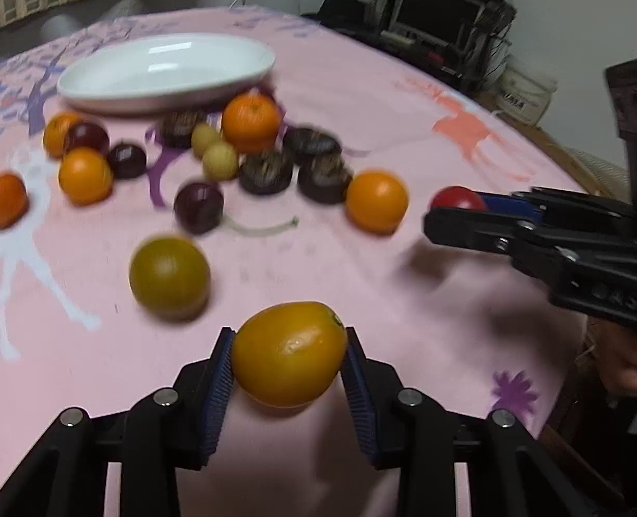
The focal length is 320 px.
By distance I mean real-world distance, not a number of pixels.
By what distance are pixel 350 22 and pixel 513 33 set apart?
0.752 metres

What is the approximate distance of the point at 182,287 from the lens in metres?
0.123

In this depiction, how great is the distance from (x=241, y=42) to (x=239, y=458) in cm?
45.4

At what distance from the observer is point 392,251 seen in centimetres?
19.2

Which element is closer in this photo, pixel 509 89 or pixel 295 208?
pixel 295 208

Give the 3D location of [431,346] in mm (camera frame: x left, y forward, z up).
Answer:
(-57, 150, -44)

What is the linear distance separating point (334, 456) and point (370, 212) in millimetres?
131

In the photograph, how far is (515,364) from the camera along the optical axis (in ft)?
0.461

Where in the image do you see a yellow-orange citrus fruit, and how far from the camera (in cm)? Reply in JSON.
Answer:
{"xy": [289, 354], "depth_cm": 9.7}

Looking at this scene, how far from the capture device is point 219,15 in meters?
0.573

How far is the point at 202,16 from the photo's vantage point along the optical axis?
560 mm

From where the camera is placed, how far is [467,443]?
6.3 cm

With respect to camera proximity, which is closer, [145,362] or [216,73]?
[145,362]

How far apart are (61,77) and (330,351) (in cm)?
38.4

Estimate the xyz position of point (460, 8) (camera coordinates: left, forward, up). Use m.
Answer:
(-0.679, 1.009, 1.114)

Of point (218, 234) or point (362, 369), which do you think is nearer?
point (362, 369)

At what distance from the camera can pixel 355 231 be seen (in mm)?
196

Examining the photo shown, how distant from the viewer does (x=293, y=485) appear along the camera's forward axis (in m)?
0.098
